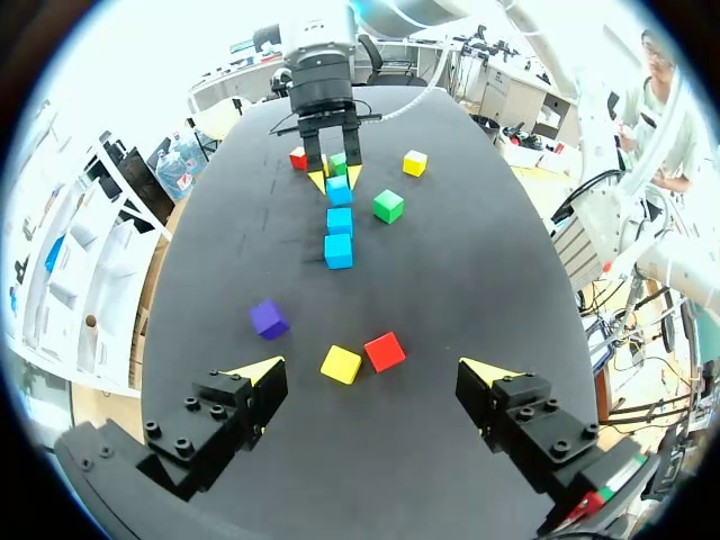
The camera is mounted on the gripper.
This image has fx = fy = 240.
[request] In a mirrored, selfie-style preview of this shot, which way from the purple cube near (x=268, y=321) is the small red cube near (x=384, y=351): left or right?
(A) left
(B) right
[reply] (A)
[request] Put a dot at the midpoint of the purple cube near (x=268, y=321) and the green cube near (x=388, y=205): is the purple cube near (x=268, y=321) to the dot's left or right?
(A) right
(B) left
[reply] (B)
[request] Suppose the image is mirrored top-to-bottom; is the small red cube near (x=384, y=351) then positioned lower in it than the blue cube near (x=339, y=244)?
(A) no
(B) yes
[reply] (A)
